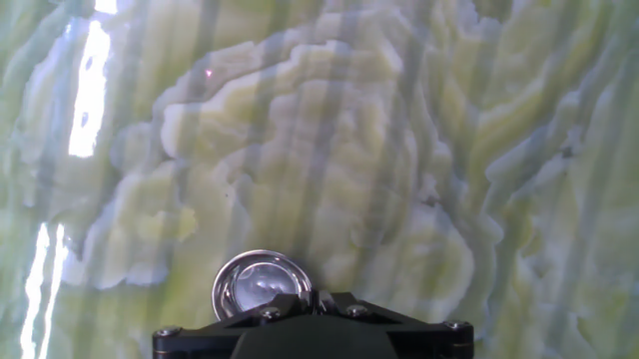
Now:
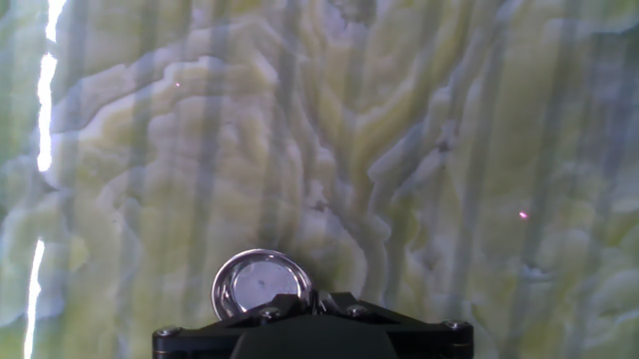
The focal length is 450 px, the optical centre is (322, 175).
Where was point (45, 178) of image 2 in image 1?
[163, 146]
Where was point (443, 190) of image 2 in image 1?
[562, 197]
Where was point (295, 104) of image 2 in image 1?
[417, 95]
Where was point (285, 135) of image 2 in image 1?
[403, 125]
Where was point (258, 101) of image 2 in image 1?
[380, 89]
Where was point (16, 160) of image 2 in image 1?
[137, 126]
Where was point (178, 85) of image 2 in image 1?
[303, 67]
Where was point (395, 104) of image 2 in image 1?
[522, 103]
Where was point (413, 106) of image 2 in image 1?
[540, 107]
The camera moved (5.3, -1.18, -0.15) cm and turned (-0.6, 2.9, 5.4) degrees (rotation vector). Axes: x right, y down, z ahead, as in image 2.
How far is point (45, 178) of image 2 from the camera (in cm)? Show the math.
In image 1: (163, 146)
Lens distortion: small
With the camera's turn undone = (163, 146) rotated by (0.6, -2.9, -5.4) degrees = (135, 157)
Shift in x = 135 - 45 = 90 px
Pixels from centre = 135 - 322 = -187 px
Depth = (focal length * move right - pixels from centre * move ahead) / shift = (450 * 5.3 - (-187) * (-0.15)) / 90 = (2385 - 28.05) / 90 = 2356.95 / 90 = 26.2 cm
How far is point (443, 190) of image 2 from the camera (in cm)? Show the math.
In image 1: (562, 197)
Lens distortion: small
With the camera's turn undone = (562, 197) rotated by (0.6, -2.9, -5.4) degrees = (534, 171)
Shift in x = 534 - 443 = 91 px
Pixels from centre = 534 - 322 = 212 px
Depth = (focal length * move right - pixels from centre * move ahead) / shift = (450 * 5.3 - 212 * (-0.15)) / 91 = (2385 - (-31.8)) / 91 = 2416.8 / 91 = 26.6 cm
